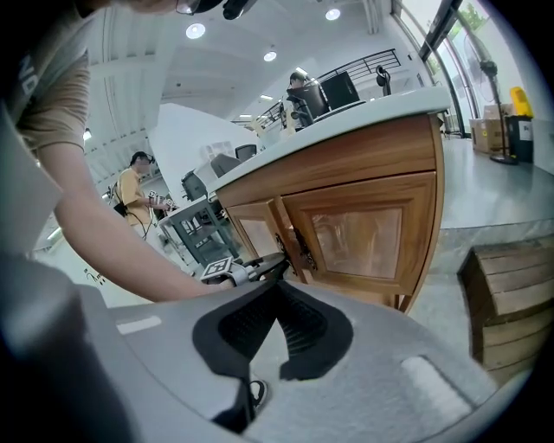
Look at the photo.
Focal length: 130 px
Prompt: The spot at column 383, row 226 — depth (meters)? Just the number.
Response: 0.187

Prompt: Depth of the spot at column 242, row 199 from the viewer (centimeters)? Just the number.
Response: 37.2

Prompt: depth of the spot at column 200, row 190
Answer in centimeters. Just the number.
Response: 207.8

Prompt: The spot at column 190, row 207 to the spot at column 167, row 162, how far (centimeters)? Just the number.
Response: 212.9

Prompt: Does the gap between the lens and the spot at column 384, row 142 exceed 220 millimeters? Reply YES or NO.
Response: NO.

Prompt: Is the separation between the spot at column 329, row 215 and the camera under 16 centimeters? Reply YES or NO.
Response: NO.

